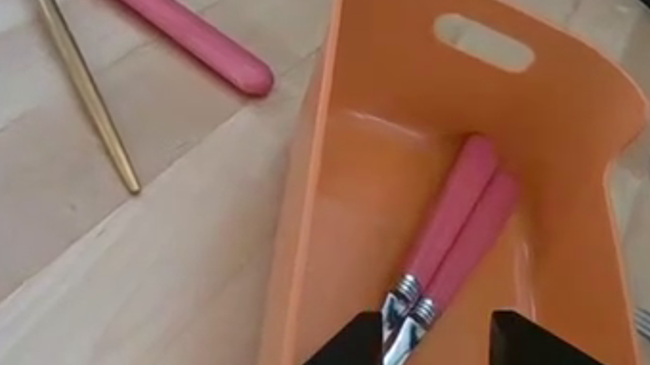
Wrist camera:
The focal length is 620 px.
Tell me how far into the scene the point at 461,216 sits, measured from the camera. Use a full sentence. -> The point at 461,216 has a depth from the camera of 26.4 cm.
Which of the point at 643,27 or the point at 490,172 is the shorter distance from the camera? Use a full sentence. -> Comparing the point at 643,27 with the point at 490,172, the nearer to the camera is the point at 490,172.
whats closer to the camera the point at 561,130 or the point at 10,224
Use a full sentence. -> Weighing the point at 561,130 against the point at 10,224 for camera distance, the nearer is the point at 10,224.
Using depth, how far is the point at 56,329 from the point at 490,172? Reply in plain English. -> Straight-line distance, the point at 56,329 to the point at 490,172: 19.0 cm.
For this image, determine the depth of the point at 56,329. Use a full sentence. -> In camera coordinates, the point at 56,329 has a depth of 19.5 cm.
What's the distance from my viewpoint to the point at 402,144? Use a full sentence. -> The image puts the point at 402,144 at a depth of 29.2 cm.
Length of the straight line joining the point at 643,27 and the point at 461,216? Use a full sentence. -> The real-world distance between the point at 643,27 and the point at 461,216 is approximately 31.3 cm.
